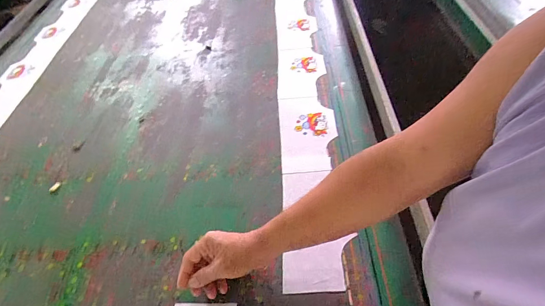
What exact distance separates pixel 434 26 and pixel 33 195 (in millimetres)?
1628

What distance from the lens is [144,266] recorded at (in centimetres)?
57.7

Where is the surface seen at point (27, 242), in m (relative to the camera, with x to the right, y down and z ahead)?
(-0.479, 0.176, 0.631)

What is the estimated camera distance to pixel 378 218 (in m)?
0.474

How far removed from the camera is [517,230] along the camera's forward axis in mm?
275

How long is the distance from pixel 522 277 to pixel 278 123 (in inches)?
22.69

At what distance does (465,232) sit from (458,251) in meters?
0.027

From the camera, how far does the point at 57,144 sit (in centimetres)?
79.0

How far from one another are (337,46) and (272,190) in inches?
21.99

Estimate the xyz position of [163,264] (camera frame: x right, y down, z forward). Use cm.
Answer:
(-19.8, 20.2, 57.9)

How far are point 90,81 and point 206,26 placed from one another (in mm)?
416

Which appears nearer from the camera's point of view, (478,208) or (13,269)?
(478,208)

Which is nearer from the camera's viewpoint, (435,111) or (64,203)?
(435,111)

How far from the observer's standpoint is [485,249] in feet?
1.022

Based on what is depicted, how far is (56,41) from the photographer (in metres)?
1.124

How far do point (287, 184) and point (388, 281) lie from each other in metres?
0.260

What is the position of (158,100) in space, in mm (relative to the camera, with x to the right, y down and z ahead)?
(-313, -146, 873)

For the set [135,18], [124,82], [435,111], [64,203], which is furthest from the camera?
[135,18]

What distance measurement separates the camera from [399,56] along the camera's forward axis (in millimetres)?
1589

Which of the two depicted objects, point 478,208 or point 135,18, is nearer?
point 478,208

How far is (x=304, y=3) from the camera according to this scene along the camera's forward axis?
116.1cm

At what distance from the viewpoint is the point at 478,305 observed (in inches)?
12.67

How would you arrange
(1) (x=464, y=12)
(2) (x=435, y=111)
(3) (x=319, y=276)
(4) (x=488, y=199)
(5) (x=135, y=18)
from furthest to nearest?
(1) (x=464, y=12) → (5) (x=135, y=18) → (3) (x=319, y=276) → (2) (x=435, y=111) → (4) (x=488, y=199)
